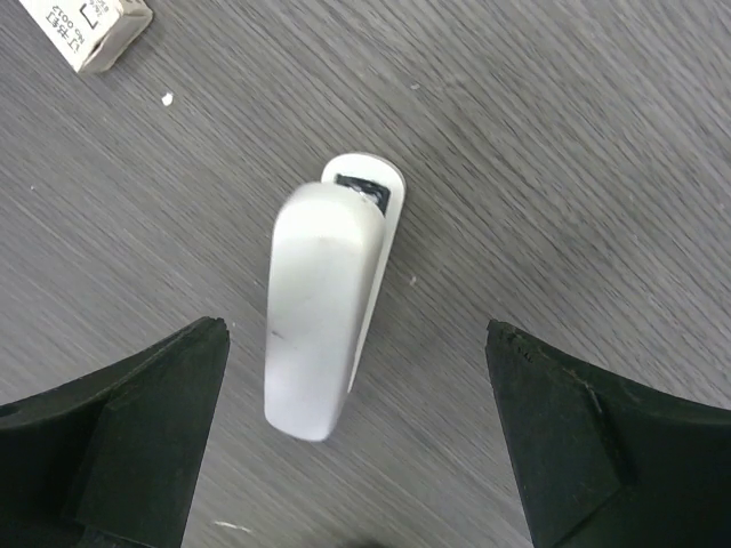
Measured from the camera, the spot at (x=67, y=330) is 23 cm away.
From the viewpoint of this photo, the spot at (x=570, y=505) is 9 cm away.
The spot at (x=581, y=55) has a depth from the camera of 13 cm.
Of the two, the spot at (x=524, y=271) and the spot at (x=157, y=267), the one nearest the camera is the spot at (x=524, y=271).
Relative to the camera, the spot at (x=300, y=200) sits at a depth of 12 cm.
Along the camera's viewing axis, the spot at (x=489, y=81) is 14 cm out.
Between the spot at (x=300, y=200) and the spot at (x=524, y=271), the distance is 9 cm.
